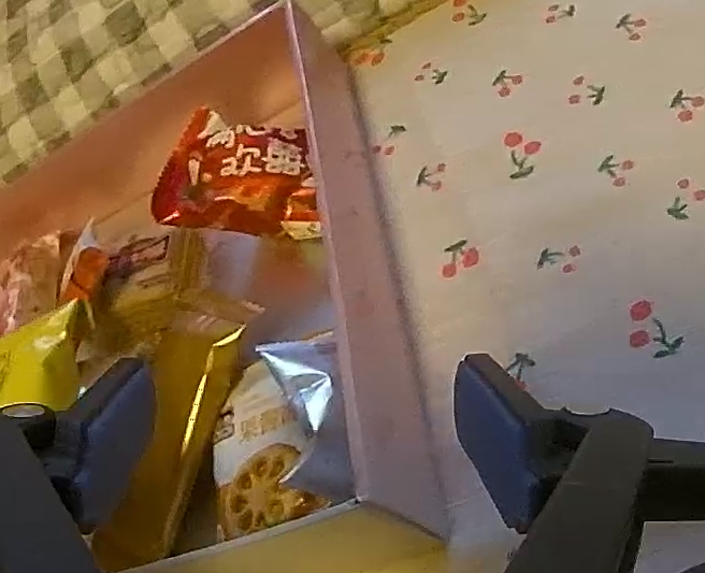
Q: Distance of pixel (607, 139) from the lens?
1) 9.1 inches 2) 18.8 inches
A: 1) 9.1 inches
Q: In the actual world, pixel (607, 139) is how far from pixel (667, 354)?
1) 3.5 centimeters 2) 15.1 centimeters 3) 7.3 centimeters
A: 3) 7.3 centimeters
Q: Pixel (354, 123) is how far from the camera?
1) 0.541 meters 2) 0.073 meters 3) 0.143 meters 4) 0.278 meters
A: 4) 0.278 meters
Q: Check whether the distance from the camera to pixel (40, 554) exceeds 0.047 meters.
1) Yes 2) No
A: 1) Yes
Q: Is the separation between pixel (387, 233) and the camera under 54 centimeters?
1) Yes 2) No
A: 1) Yes
